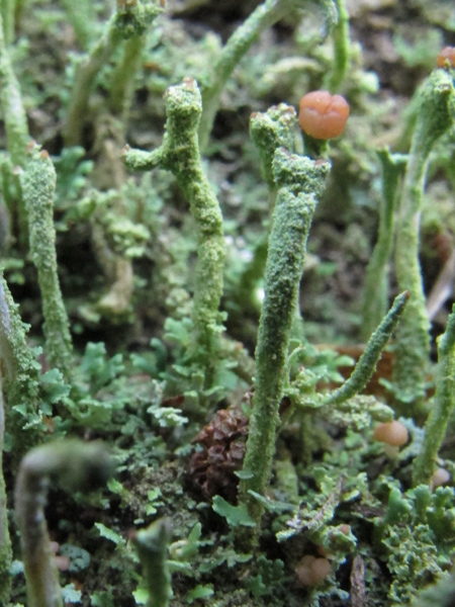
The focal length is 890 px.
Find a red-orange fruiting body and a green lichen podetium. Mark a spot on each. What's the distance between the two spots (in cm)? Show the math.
Red-orange fruiting body: pixel (323, 114), depth: about 4.7 cm
Green lichen podetium: pixel (279, 312), depth: about 4.2 cm
Difference across the image: about 1.1 cm
Depth difference = 4.7 - 4.2 = 0.5 cm
Total distance = sqrt(difference across the image^2 + depth difference^2) = sqrt(1.1^2 + 0.5^2) = 1.2 cm
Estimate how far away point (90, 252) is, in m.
0.06
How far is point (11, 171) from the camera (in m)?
0.05
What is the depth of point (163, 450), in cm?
5.0
